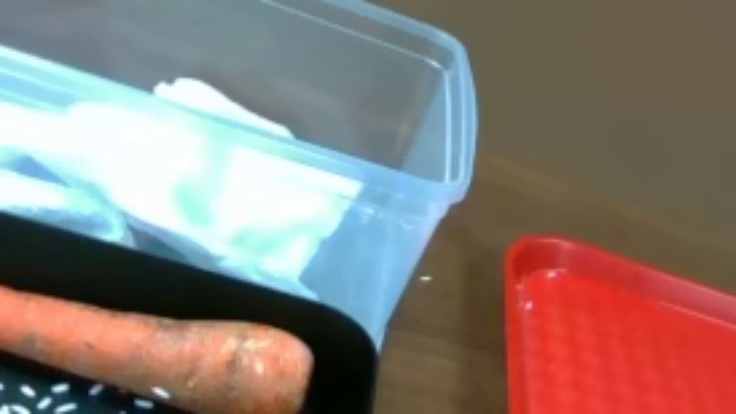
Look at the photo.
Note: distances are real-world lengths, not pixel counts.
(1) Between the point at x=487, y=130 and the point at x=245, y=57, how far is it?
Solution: roughly 19.7 cm
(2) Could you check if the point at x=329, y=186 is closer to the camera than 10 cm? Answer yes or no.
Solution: no
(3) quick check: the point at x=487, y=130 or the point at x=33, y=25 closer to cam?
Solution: the point at x=33, y=25
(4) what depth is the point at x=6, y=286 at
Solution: roughly 33.9 cm
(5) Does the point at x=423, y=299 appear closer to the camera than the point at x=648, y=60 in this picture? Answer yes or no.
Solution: yes
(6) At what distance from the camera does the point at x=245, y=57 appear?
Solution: roughly 48.5 cm
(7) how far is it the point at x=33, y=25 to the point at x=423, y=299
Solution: roughly 24.7 cm
